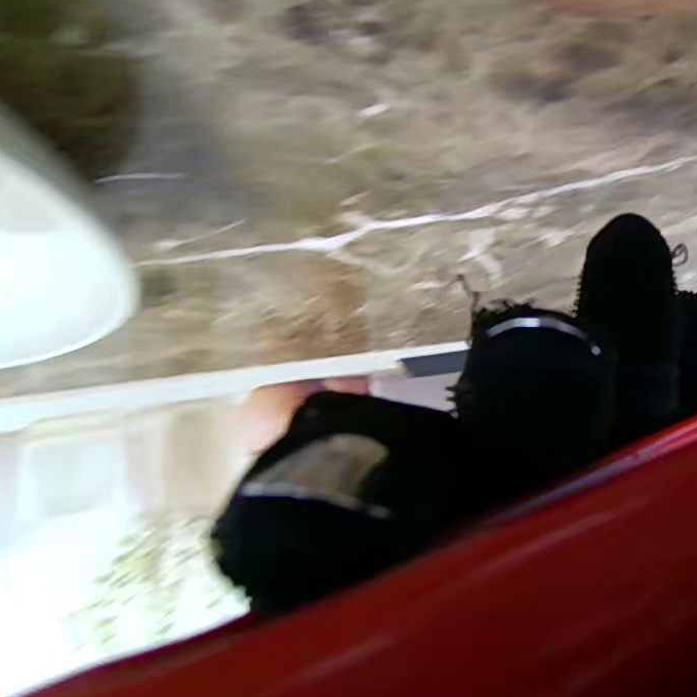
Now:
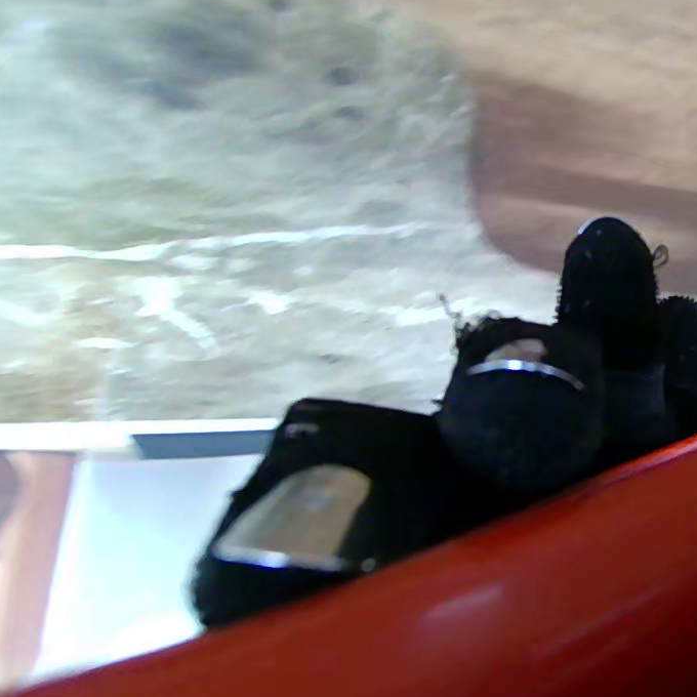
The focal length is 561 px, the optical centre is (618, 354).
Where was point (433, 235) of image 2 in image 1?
[693, 165]
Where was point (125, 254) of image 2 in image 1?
[472, 214]
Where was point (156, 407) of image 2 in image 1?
[439, 332]
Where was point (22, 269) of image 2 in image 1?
[401, 235]
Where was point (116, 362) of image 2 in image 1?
[429, 298]
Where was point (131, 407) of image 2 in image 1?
[422, 334]
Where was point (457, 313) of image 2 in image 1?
[687, 228]
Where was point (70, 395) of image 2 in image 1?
[386, 329]
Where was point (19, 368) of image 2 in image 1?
[364, 311]
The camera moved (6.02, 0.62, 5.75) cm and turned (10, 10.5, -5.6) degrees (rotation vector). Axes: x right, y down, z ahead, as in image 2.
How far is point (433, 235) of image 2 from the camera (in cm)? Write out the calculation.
Same point in image 1: (693, 165)
Lens distortion: small
Without the rotation = (693, 165) rotated by (-10, -10.5, 5.6) degrees = (601, 273)
Parallax in x = 601 - 433 = 168 px
Pixels from centre = 601 - 618 = -17 px
Depth = (focal length * move right - pixels from centre * move ahead) / parallax = (561 * 6.02 - (-17) * 5.75) / 168 = (3377.22 - (-97.75)) / 168 = 3474.97 / 168 = 20.7 cm
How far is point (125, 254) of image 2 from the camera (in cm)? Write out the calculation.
Same point in image 1: (472, 214)
Lens distortion: small
Without the rotation = (472, 214) rotated by (-10, -10.5, 5.6) degrees = (372, 290)
Parallax in x = 372 - 125 = 247 px
Pixels from centre = 372 - 618 = -246 px
Depth = (focal length * move right - pixels from centre * move ahead) / parallax = (561 * 6.02 - (-246) * 5.75) / 247 = (3377.22 - (-1414.5)) / 247 = 4791.72 / 247 = 19.4 cm
